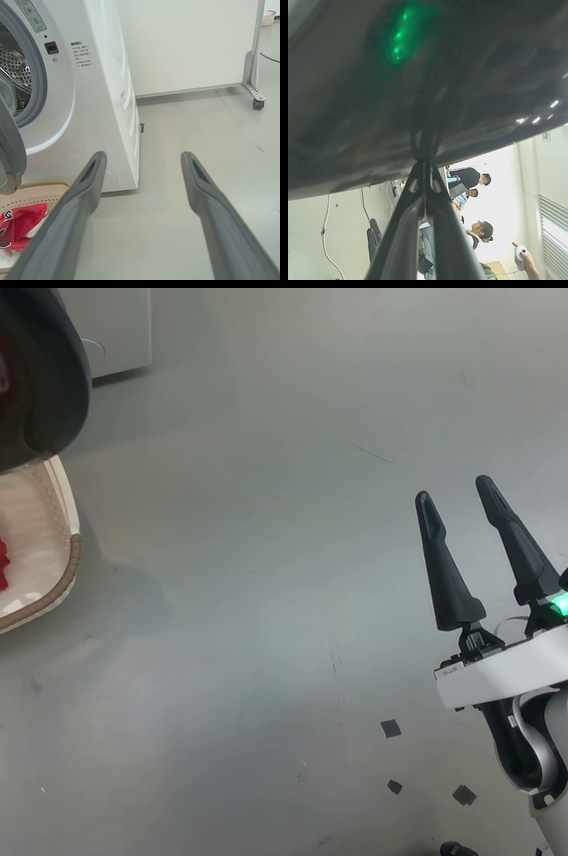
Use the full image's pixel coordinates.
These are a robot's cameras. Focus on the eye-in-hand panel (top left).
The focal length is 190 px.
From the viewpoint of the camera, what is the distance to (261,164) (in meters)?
0.634

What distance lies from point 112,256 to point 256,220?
0.372 meters

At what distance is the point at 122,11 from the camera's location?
787 mm

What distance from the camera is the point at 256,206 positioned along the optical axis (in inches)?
20.48

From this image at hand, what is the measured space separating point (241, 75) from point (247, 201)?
67.3 cm

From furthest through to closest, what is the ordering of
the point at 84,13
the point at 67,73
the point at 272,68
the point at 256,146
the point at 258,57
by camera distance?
the point at 272,68, the point at 258,57, the point at 256,146, the point at 67,73, the point at 84,13

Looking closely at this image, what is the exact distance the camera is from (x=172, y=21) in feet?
2.649

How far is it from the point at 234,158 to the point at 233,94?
51.6 centimetres

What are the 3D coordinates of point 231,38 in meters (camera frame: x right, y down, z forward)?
(0.401, -0.448, 0.839)

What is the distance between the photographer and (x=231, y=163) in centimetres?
66.0

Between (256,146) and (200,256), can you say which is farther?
(256,146)

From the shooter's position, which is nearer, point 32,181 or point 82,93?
point 82,93

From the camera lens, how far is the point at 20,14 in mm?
318

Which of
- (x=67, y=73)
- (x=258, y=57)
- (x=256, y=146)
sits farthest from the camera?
(x=258, y=57)

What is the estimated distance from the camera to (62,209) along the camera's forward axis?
0.068 meters

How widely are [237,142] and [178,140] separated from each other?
22.2 centimetres

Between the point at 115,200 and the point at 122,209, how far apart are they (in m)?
0.041

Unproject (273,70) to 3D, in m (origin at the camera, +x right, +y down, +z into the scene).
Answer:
(0.839, -0.436, 1.209)

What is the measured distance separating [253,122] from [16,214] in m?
0.891

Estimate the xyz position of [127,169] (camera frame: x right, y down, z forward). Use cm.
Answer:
(-3.4, 8.3, 53.5)

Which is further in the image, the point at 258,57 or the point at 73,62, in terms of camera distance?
the point at 258,57

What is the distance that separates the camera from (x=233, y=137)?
0.768 meters

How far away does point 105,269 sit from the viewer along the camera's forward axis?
449 millimetres
